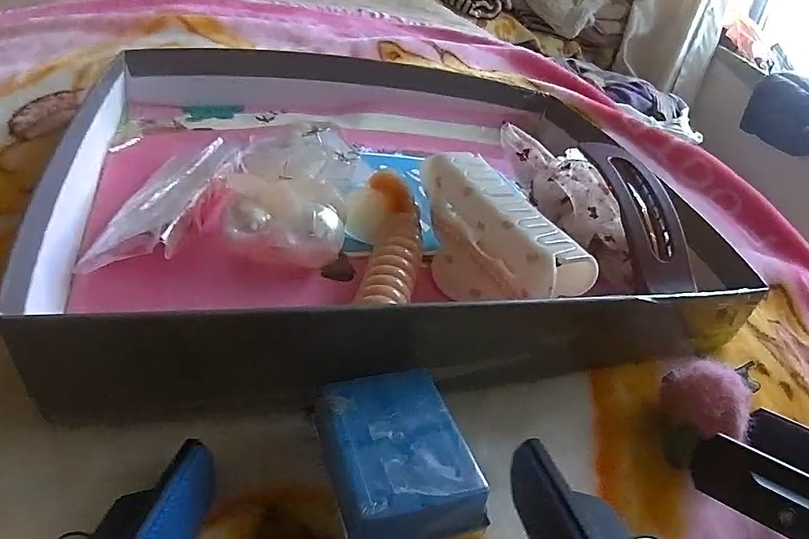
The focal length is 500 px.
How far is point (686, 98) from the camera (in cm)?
137.0
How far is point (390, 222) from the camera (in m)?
0.183
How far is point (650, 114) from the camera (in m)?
1.143
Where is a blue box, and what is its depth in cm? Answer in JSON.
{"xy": [410, 486], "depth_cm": 9.8}
